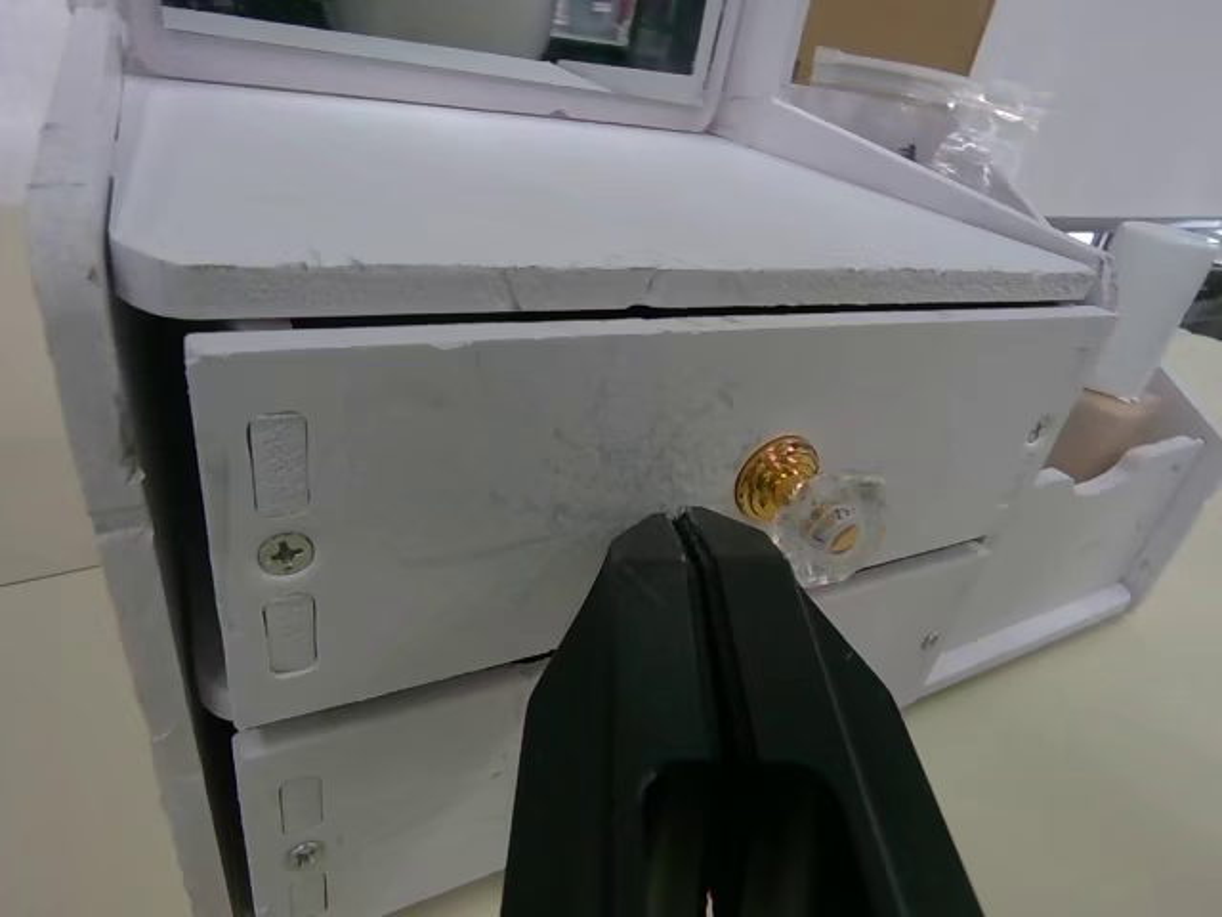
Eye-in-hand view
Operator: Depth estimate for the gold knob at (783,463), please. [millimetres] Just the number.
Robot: 104
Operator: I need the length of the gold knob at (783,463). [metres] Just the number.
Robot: 0.013
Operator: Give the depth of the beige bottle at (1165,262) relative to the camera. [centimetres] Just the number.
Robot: 19.7
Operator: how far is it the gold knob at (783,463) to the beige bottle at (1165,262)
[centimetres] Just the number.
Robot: 16.4
